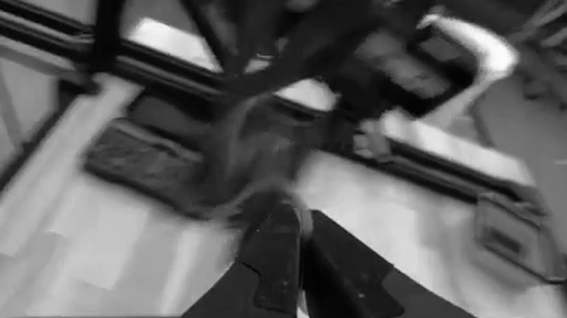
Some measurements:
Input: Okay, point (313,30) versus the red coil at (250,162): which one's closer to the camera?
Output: The red coil at (250,162)
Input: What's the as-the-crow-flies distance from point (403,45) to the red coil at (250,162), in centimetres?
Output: 11.7 centimetres
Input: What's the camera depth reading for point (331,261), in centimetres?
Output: 7.8 centimetres
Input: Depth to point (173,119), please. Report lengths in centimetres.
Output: 59.3 centimetres
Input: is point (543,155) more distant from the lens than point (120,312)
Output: Yes
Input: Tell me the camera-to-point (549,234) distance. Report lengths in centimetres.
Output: 66.7 centimetres
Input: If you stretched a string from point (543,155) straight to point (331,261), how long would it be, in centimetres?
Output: 307.4 centimetres
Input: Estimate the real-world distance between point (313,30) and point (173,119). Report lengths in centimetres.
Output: 43.2 centimetres
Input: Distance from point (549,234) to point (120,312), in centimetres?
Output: 60.4 centimetres
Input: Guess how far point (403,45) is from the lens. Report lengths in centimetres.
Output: 22.6 centimetres
